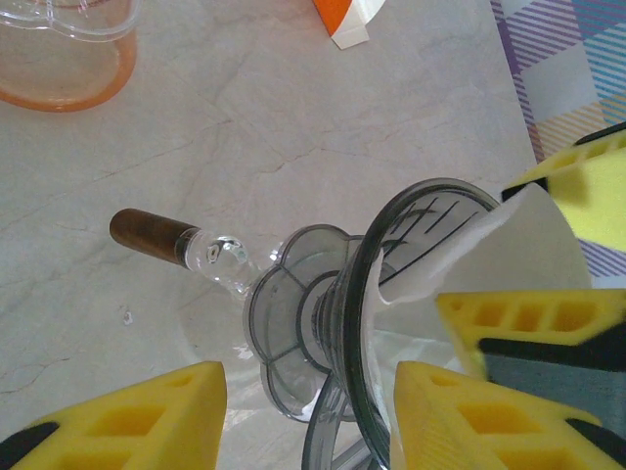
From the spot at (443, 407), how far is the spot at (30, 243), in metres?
approximately 0.237 metres
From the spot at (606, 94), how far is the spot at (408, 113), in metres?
approximately 0.343 metres
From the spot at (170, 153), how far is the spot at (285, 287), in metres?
approximately 0.152 metres
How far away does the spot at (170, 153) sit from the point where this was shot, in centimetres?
approximately 26.8 centimetres
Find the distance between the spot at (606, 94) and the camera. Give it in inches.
approximately 21.2 inches
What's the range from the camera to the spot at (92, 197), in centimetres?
approximately 23.7 centimetres
